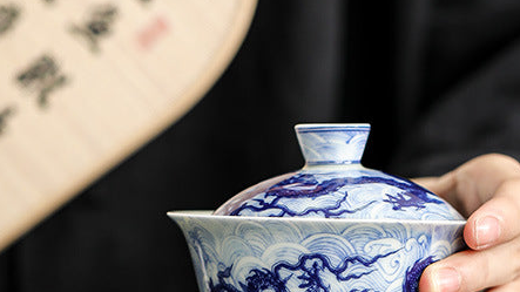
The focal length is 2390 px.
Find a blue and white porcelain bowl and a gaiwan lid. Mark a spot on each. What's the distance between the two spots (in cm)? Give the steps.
Blue and white porcelain bowl: pixel (322, 278), depth ≈ 76.4 cm
Gaiwan lid: pixel (339, 187), depth ≈ 77.4 cm
Offset in the image plane ≈ 3.0 cm
Depth offset = 77.4 - 76.4 = 1.0 cm
Total distance = sqrt(offset in the image plane^2 + depth offset^2) = sqrt(3.0^2 + 1.0^2) = 3.2 cm
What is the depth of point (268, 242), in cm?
76.4
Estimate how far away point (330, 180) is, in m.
0.781
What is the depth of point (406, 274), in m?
0.772
